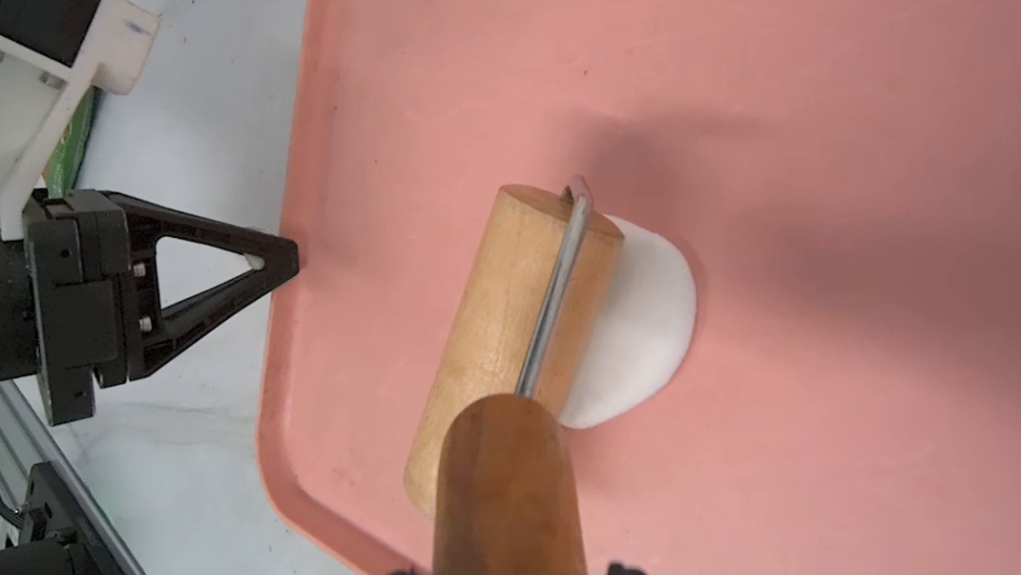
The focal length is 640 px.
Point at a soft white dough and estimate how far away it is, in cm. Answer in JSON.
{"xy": [648, 313], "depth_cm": 19.1}
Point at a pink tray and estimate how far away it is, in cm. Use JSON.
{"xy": [972, 7], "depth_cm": 15.5}
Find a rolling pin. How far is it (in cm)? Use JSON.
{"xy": [508, 285], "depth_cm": 17.1}
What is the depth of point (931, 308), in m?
0.156
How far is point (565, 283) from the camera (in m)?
0.151
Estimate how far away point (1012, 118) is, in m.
0.149
